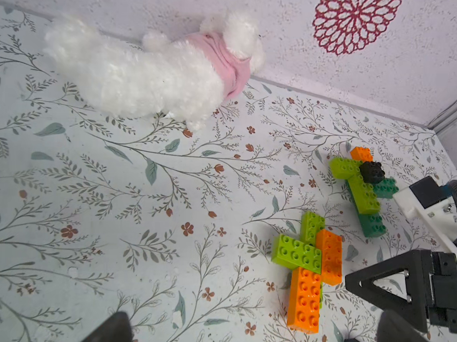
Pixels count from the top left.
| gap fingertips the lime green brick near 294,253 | 24.7cm |
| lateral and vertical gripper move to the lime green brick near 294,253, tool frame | right by 4.8cm, then down by 14.4cm |
